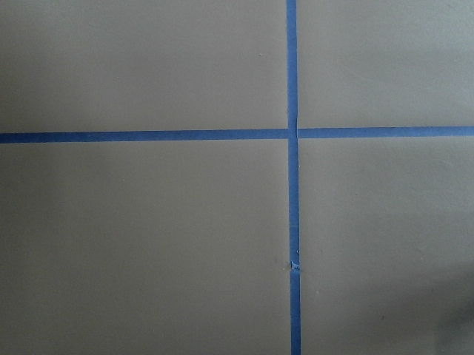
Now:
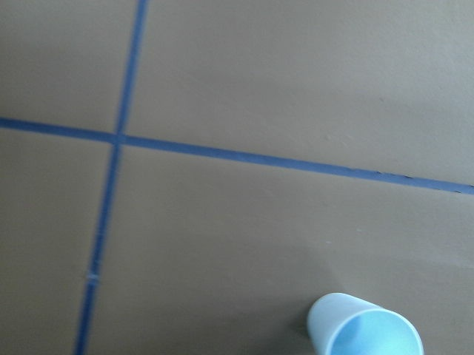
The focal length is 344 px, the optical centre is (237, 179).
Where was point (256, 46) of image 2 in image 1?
[410, 13]
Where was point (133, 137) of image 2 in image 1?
[307, 128]
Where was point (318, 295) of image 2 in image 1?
out of view
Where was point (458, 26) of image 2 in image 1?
out of view
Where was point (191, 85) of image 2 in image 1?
[352, 66]
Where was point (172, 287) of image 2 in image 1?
[371, 264]
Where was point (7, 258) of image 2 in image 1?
[216, 262]
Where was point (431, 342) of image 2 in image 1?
out of view
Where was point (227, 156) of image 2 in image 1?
[401, 130]
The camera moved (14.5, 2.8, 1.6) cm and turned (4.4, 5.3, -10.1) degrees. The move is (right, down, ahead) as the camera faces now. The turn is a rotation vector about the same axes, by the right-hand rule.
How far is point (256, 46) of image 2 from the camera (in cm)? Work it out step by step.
In image 1: (410, 13)
Lens distortion: small
Without the rotation = (410, 13) rotated by (-4.4, -5.3, 10.1) degrees = (390, 78)
Shift in x = 390 - 256 = 134 px
Pixels from centre = 390 - 237 = 153 px
Depth = (focal length * move right - pixels from centre * move ahead) / shift = (344 * 14.5 - 153 * 1.6) / 134 = (4988 - 244.8) / 134 = 4743.2 / 134 = 35.4 cm
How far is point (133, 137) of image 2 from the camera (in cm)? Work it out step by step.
In image 1: (307, 128)
Lens distortion: small
Without the rotation = (307, 128) rotated by (-4.4, -5.3, 10.1) degrees = (279, 165)
Shift in x = 279 - 133 = 146 px
Pixels from centre = 279 - 237 = 42 px
Depth = (focal length * move right - pixels from centre * move ahead) / shift = (344 * 14.5 - 42 * 1.6) / 146 = (4988 - 67.2) / 146 = 4920.8 / 146 = 33.7 cm
